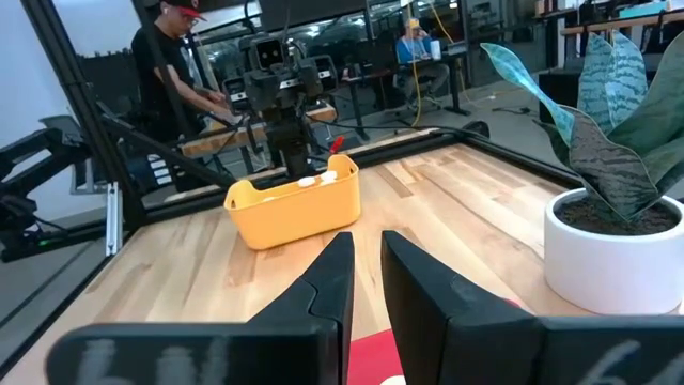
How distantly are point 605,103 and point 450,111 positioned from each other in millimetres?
4481

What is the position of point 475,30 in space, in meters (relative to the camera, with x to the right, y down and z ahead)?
(1.733, -2.057, 4.478)

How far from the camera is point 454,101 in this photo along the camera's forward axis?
4.542 m

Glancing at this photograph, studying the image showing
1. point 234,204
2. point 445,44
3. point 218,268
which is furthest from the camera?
point 445,44

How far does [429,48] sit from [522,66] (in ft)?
14.107

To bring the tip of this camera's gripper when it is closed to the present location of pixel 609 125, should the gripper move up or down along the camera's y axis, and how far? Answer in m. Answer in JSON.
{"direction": "up", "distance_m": 0.068}

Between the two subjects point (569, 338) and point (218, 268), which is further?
point (218, 268)

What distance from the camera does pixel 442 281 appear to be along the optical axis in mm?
72

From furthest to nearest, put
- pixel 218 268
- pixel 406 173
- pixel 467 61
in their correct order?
pixel 467 61 > pixel 406 173 > pixel 218 268

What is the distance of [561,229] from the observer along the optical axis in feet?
0.930

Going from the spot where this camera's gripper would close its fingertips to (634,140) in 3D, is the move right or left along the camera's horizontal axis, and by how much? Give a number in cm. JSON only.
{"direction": "right", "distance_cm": 18.8}

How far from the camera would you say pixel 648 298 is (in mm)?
263

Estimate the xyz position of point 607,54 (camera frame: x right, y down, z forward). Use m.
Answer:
(0.238, -0.121, 0.308)

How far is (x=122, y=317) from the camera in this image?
43.0 cm

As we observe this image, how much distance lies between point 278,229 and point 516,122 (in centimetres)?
373.2

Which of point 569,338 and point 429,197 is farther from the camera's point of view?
point 429,197

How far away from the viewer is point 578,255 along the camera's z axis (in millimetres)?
276

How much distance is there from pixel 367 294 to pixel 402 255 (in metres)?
0.296

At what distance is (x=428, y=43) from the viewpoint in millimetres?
4160

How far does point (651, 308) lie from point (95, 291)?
0.649 metres

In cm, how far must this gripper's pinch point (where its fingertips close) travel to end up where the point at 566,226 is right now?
24.5

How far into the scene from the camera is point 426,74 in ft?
14.613

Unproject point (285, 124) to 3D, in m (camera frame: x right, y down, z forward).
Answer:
(-0.108, -0.129, 0.688)

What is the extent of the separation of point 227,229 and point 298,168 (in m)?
0.204

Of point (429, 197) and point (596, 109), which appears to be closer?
point (596, 109)

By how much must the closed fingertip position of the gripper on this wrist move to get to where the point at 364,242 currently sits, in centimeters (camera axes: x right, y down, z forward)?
(2.2, 5.1, 36.2)

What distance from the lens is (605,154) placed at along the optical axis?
23.6cm
